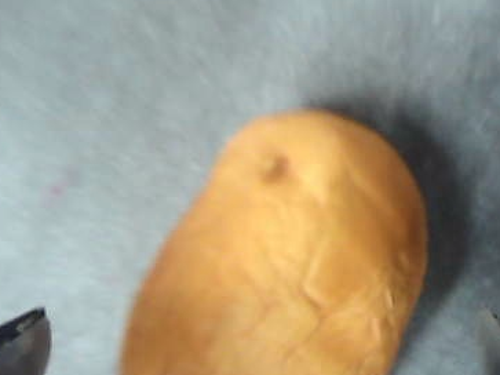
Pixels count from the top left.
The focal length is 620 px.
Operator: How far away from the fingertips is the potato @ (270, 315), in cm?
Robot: Roughly 1.9 centimetres.
